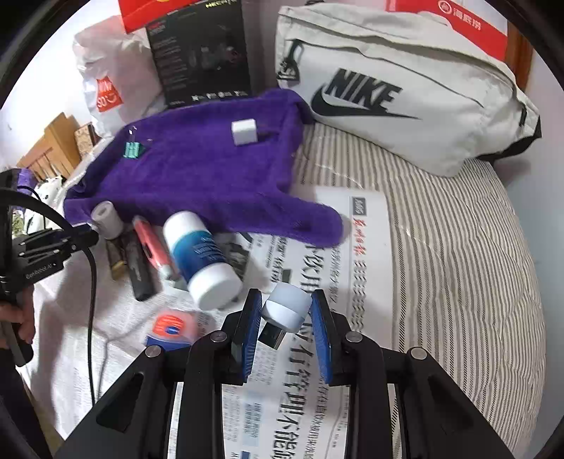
Camera distance of the point at (125,285) in mm? Digits only.
161
Seen from the camera, which is farther off, the point at (444,286) or the point at (137,164)?
point at (137,164)
Estimate, in the real 3D scene, the distance from the point at (456,235) to the point at (137,164). (Unit: mm) Digits only.
428
how about the point at (197,82), is it farther than 500 mm from the camera
no
From this vantage point, how far off is the point at (247,270) in mm? Digits only.
167
Depth of the point at (456,235) from the viewer in mm? Digits only.
175
What is the depth value of the point at (460,214) in mm? Digits only.
190
How far is the point at (197,82) from the point at (444,286) in mm? Digits only.
508
